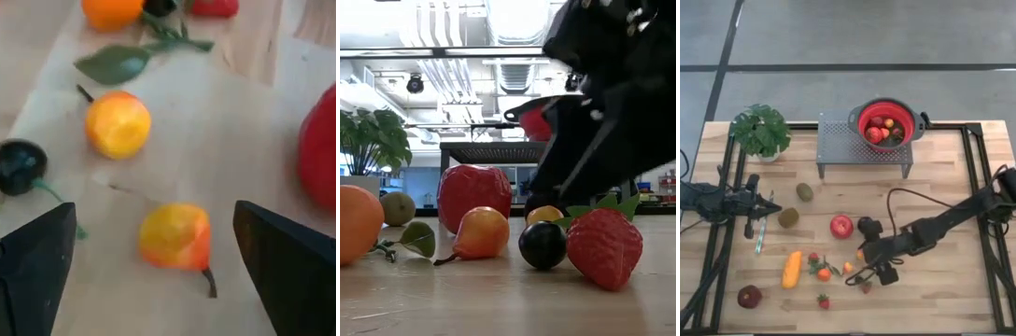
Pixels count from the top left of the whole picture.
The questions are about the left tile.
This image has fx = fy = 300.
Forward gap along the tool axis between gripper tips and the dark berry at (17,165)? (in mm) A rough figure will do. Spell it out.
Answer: Twenty-three millimetres.
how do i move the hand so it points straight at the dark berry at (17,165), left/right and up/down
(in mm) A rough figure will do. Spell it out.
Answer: Fifty-nine millimetres to the left; twelve millimetres up.
